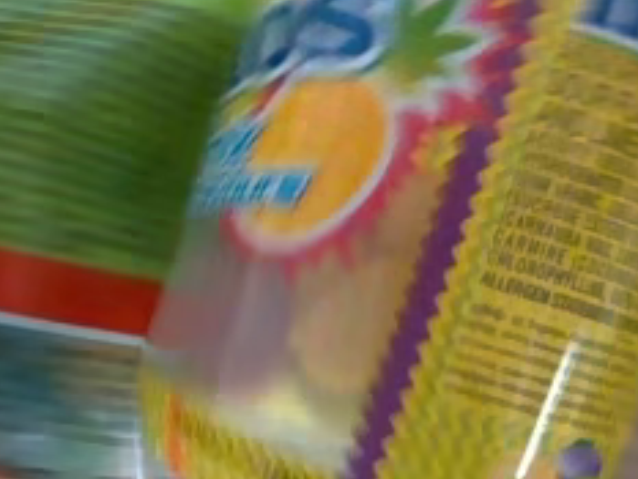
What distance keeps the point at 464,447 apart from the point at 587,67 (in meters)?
0.040

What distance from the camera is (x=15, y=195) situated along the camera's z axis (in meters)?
0.132

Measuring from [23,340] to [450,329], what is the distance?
7.2cm

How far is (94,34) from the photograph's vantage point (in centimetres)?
13.2

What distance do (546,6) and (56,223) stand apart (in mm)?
76

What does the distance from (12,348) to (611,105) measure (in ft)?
0.298

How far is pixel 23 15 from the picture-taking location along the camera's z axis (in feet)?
0.425

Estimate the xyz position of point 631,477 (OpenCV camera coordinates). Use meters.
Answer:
(0.050, 0.039, 0.157)

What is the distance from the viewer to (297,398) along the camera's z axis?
3.78 inches

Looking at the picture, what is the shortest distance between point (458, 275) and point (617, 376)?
0.066ft

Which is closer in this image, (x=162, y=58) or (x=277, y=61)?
(x=277, y=61)

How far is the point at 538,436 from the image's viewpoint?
0.096 m

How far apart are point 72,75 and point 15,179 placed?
0.018 m

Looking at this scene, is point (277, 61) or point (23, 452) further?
point (23, 452)

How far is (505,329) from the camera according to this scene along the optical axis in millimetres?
95

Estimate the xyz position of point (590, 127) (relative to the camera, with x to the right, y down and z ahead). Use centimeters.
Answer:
(2.6, -1.1, 9.5)

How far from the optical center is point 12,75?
13.0 centimetres

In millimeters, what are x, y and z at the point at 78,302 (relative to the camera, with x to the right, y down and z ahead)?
(-38, 10, 135)

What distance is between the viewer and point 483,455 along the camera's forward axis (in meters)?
0.095

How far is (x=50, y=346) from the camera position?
0.444 feet
